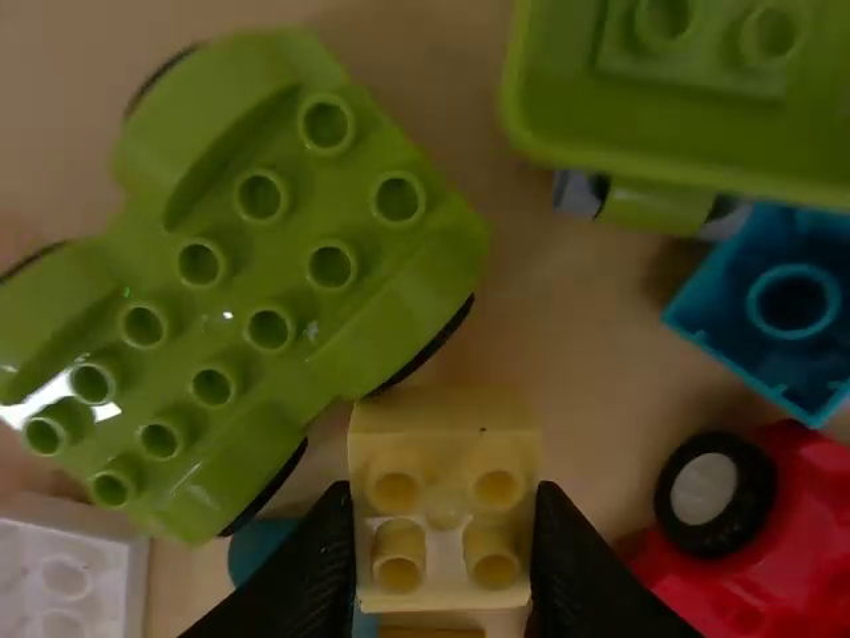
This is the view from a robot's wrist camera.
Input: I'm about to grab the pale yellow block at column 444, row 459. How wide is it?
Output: ~3.0cm.
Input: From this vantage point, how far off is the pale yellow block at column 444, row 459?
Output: ~8.6cm.
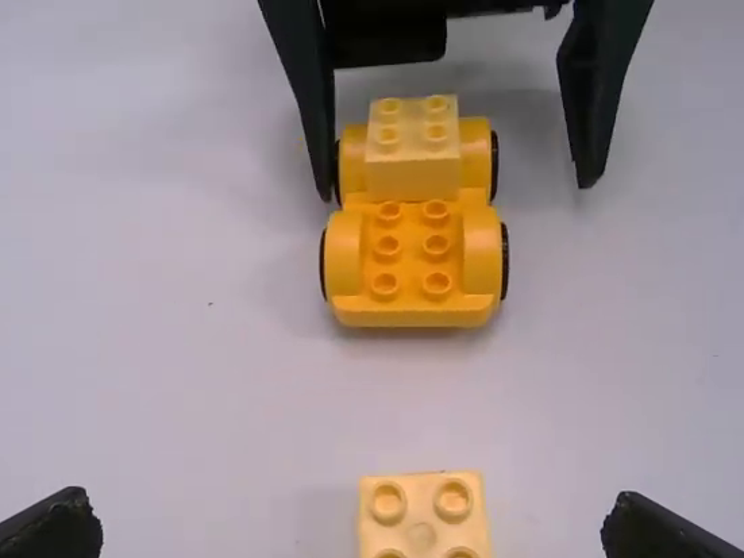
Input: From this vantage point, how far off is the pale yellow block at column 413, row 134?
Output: ~18.2cm.
